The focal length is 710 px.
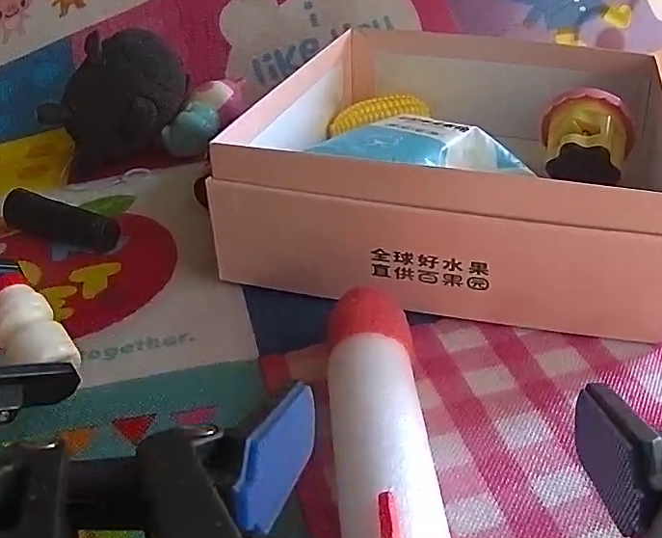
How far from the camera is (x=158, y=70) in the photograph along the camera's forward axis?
419mm

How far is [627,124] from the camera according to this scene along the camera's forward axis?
36.9cm

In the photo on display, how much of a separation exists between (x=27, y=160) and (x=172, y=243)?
185 mm

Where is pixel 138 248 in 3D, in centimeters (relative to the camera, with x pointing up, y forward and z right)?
(1.0, 36.6, -10.1)

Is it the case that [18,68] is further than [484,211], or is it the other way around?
[18,68]

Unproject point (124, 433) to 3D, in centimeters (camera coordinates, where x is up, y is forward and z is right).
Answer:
(-6.1, 25.5, -7.7)

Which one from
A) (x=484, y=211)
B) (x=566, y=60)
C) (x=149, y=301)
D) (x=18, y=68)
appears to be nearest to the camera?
(x=484, y=211)

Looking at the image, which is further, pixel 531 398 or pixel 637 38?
pixel 637 38

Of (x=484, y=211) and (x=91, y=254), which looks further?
(x=91, y=254)

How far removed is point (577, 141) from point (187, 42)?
1.044ft

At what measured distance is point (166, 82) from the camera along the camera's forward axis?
425 mm

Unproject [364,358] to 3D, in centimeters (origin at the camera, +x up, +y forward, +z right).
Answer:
(-3.0, 23.8, 1.1)

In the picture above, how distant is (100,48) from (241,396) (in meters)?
0.256

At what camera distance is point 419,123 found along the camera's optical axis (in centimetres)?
36.3

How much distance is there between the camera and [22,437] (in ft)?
0.832

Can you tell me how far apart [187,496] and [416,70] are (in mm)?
397

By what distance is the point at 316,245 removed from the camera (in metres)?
0.302

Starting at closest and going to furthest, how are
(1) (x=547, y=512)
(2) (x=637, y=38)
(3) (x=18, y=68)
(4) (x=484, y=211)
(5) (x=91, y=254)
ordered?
(1) (x=547, y=512)
(4) (x=484, y=211)
(5) (x=91, y=254)
(2) (x=637, y=38)
(3) (x=18, y=68)

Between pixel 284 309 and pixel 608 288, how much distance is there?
0.449ft

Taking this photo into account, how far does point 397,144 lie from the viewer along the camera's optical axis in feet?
1.108

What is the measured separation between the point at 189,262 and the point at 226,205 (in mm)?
56

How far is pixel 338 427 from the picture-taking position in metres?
0.221

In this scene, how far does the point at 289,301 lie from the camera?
31.8 cm
